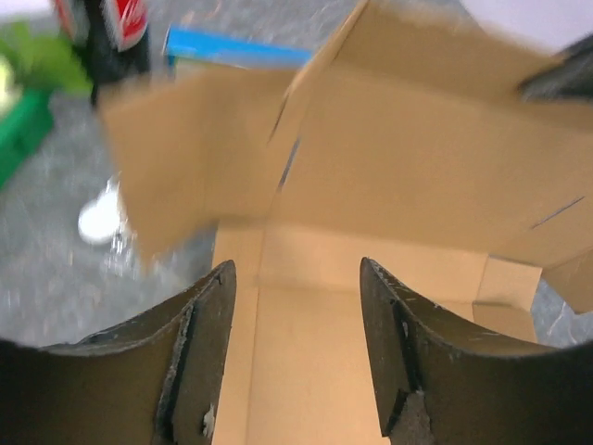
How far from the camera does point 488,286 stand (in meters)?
0.40

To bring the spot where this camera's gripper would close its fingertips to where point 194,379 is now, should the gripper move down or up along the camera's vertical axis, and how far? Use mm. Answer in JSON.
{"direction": "down", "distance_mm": 20}

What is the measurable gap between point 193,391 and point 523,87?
0.22 metres

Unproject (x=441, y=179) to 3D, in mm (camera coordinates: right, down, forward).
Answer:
(110, -35, 287)

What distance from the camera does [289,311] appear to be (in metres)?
0.35

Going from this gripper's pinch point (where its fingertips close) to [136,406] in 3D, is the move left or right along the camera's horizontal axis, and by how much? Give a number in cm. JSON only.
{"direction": "left", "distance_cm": 2.6}

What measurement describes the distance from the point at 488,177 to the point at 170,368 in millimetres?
278

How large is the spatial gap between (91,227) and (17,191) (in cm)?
8.3

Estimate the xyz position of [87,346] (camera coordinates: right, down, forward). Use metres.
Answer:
(-0.039, 0.022, 0.065)

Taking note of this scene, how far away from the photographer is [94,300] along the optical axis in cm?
31.9

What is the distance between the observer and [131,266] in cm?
33.8

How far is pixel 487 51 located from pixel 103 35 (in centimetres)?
25.6

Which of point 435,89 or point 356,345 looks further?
point 356,345

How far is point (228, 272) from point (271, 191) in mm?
175

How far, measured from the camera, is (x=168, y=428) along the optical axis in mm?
75

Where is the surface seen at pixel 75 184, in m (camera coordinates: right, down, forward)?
(-0.221, -0.038, 0.351)

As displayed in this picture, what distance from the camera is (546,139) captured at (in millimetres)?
241

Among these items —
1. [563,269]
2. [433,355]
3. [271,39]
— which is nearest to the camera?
[433,355]

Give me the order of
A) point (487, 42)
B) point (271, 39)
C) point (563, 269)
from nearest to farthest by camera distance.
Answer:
1. point (487, 42)
2. point (563, 269)
3. point (271, 39)

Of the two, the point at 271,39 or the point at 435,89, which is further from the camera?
the point at 271,39

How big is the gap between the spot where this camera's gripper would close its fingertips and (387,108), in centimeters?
13.3

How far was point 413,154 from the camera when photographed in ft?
0.86

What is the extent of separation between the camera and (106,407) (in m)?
0.06

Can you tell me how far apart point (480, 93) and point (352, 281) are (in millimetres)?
216

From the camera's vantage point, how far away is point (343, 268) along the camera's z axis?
1.207 feet

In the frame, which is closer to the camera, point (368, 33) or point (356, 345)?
point (368, 33)

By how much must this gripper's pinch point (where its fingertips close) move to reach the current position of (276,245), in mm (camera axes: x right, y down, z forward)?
(-22, 2, 203)
